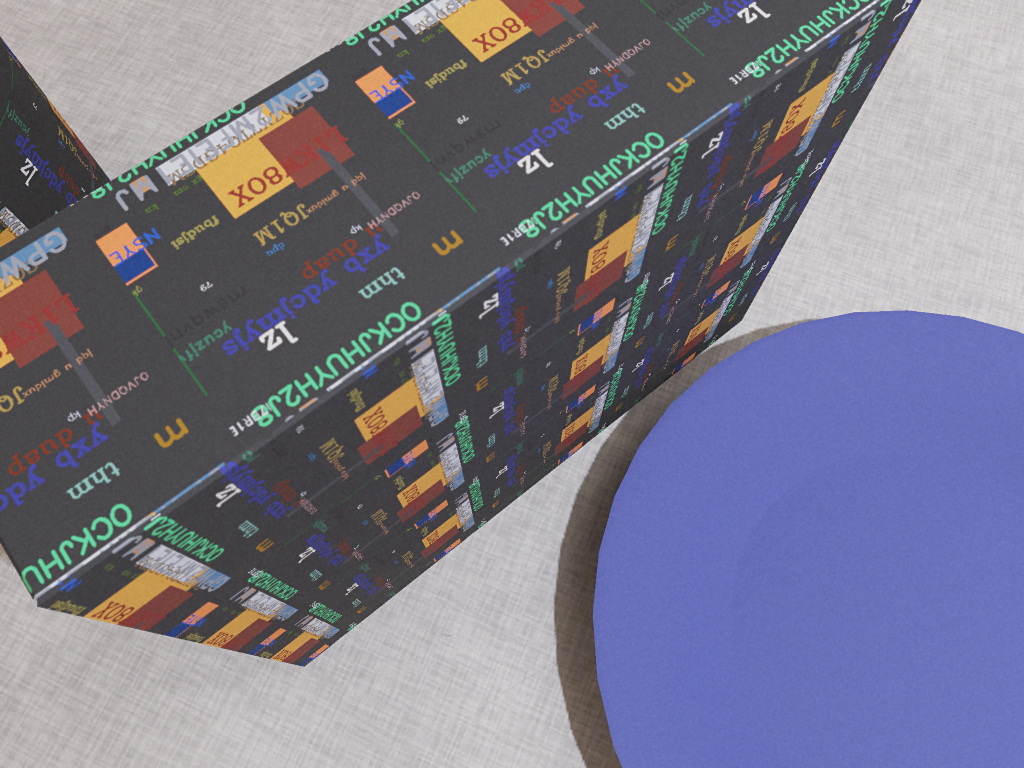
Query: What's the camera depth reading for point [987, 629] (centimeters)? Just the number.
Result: 27.6
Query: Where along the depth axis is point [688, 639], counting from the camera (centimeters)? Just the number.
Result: 27.1
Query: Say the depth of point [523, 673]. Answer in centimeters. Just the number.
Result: 27.6
